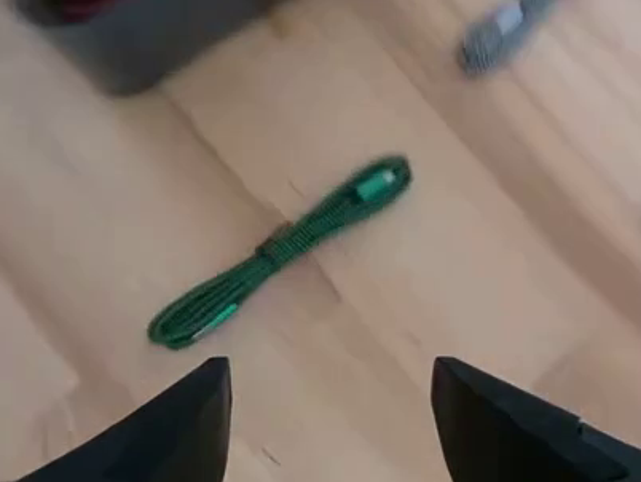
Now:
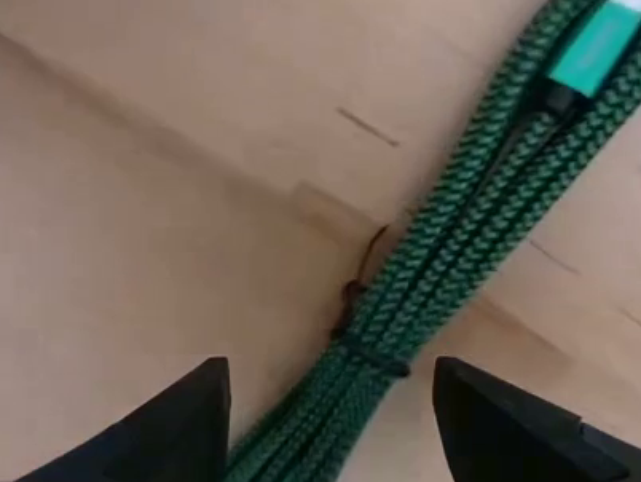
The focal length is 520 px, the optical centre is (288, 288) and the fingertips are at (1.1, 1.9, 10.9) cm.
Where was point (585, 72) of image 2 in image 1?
[366, 193]
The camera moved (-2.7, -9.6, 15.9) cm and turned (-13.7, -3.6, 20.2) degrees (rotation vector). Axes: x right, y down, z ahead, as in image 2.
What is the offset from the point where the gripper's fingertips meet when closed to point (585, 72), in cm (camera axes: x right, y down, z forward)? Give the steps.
In image 1: (366, 193)
Lens distortion: small
Without the rotation = (366, 193) rotated by (13.7, 3.6, -20.2) degrees = (343, 27)
Parallax in x = 343 − 585 = -242 px
Pixels from centre = 343 − 288 = 55 px
Depth = (focal length × move right − pixels from centre × move ahead) / parallax = (520 × (-2.7) − 55 × 15.9) / (-242) = (-1404 − 874.5) / (-242) = -2278.5 / (-242) = 9.4 cm
Right of the camera = (x − centre x) × depth / focal length = (585 − 288) × 9.4 / 520 = 5.4 cm
Down from the camera = (y − centre y) × depth / focal length = (72 − 288) × 9.4 / 520 = -3.9 cm
Offset = (right, down, depth) − fingertips = (5.4, -3.9, 9.4) − (1.1, 1.9, 10.9) = (4.3, -5.8, -1.5) cm
Between the fingers? no
